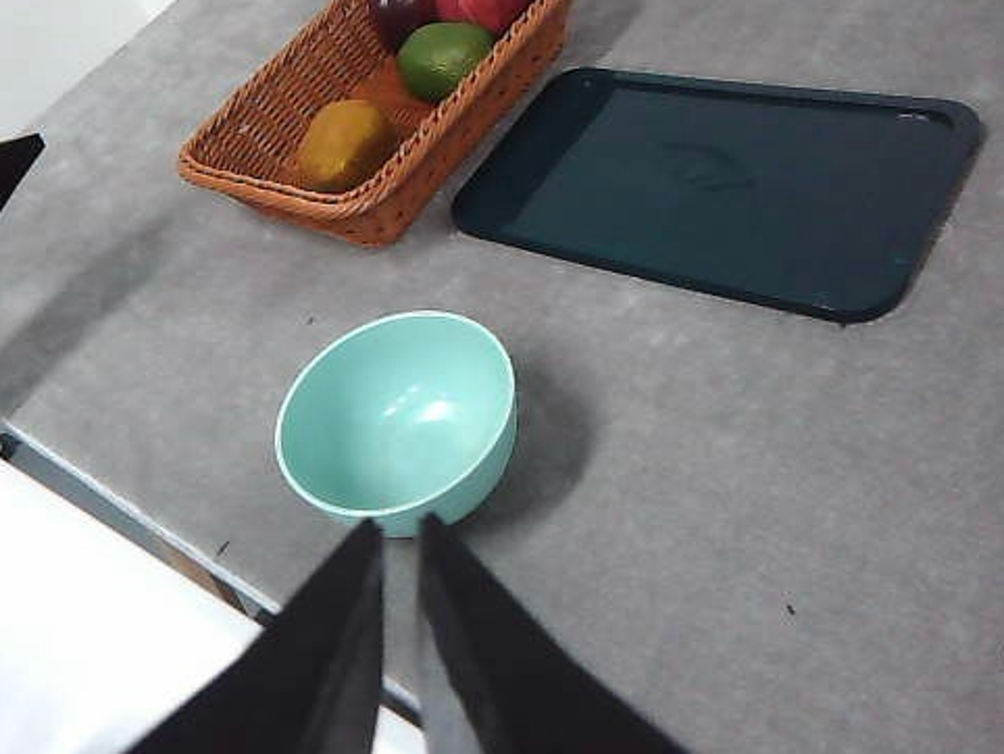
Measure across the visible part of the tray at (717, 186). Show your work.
Real size ≈ 27.5 cm
Opposite edges: (472, 173), (947, 217)
Size in pixels = √((947 − 472)² + (217 − 173)²) = 477 px
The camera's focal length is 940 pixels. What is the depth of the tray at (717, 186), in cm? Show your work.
Distance from the camera = focal length × real size ÷ size in pixels = 940 × 27.5 ÷ 477 = 54.2 cm
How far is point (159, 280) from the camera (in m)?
0.675
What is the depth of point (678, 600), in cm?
39.3
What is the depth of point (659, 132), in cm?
59.0
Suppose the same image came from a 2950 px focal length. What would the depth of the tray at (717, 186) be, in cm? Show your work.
Distance from the camera = focal length × real size ÷ size in pixels = 2950 × 27.5 ÷ 477 = 170.1 cm
